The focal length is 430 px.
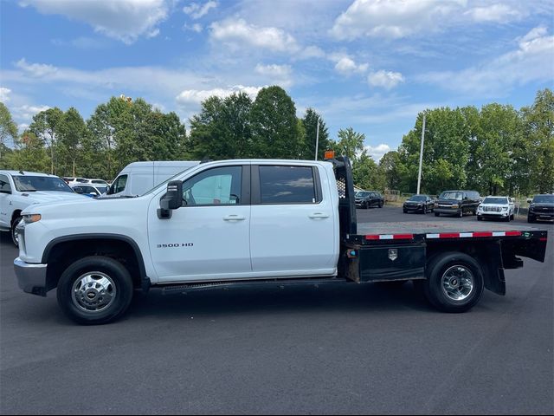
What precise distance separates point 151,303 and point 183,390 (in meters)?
2.88

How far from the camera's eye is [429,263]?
5.94 metres

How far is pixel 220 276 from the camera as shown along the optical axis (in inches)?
210

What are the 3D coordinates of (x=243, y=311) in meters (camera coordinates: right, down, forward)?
(-0.46, 1.42, 5.86)

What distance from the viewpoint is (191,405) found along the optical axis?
3.31 meters

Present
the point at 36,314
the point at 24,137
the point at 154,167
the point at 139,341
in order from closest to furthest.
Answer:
the point at 139,341 → the point at 36,314 → the point at 154,167 → the point at 24,137

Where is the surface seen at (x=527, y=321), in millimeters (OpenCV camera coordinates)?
(3251, 1477, 5543)

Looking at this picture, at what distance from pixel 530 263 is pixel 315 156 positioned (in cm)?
4005

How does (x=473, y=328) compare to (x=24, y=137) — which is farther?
(x=24, y=137)

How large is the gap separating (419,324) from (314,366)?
1947mm

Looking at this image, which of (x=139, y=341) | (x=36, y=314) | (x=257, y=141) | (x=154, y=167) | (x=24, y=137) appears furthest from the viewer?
(x=24, y=137)

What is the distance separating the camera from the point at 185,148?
59531 mm

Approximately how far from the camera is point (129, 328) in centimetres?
508

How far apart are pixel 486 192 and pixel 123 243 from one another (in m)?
60.1

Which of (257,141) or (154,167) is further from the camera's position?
(257,141)

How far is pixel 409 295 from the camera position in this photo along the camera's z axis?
6938 mm

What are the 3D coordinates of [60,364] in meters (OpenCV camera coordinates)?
(-2.06, 1.48, 4.06)

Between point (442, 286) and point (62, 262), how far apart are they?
5.01 meters

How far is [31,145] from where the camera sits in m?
63.6

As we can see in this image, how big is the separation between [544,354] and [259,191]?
3.61 m

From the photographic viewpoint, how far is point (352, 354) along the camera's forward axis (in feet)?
14.2

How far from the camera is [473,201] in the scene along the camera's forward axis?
100ft

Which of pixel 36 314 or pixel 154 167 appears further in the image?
pixel 154 167
